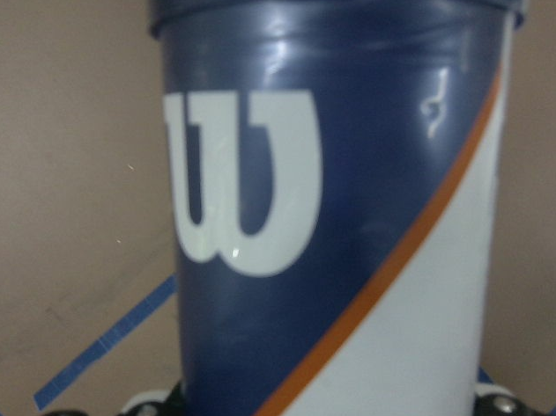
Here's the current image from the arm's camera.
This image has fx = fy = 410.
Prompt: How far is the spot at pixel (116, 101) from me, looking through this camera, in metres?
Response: It's roughly 0.242 metres from the lens.

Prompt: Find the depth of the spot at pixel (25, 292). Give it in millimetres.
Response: It's roughly 242 millimetres from the lens.

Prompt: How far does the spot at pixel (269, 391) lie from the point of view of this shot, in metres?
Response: Its depth is about 0.082 metres.

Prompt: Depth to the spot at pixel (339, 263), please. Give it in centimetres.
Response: Maybe 7.6 centimetres.

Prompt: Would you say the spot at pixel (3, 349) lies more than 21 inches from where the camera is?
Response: No

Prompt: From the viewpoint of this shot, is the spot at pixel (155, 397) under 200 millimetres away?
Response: Yes

